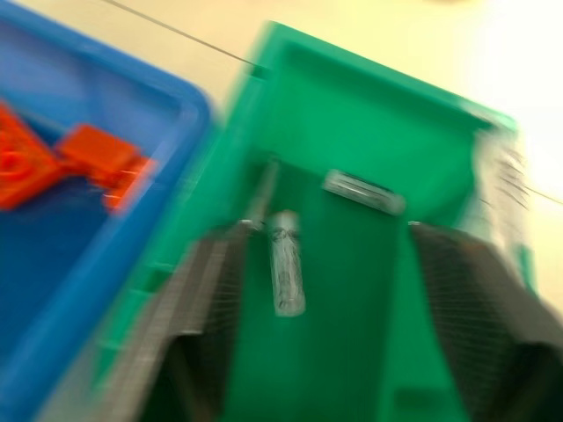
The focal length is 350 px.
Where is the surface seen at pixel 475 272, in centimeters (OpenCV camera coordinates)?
(3.9, 1.2, 6.8)

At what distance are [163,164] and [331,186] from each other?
0.113m

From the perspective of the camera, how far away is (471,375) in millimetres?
66

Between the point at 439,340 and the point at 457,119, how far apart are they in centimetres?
11.8

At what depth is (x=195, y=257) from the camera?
2.77 inches

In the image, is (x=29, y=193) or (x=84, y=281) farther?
(x=29, y=193)

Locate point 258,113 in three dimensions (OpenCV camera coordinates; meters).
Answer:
(-0.008, -0.042, 0.150)

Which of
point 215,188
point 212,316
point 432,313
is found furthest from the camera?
point 215,188

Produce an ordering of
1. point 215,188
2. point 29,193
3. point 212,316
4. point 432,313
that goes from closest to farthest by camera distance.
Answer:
1. point 212,316
2. point 432,313
3. point 215,188
4. point 29,193

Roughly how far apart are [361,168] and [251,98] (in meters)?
0.098

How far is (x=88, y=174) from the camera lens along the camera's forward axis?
0.192 metres

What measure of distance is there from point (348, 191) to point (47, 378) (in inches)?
6.89

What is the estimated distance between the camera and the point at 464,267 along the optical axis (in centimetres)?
7.1

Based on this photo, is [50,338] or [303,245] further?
[303,245]

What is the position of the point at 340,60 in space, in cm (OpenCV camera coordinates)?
(2.9, -6.9, 15.8)

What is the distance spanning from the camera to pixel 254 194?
21.0cm

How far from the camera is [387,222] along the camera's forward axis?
0.226m

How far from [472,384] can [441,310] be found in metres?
0.017

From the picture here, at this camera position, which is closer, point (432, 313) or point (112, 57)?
point (432, 313)

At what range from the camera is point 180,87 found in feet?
0.524

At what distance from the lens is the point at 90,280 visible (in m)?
0.116

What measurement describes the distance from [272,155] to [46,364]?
16.0 centimetres

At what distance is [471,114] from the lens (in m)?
0.157
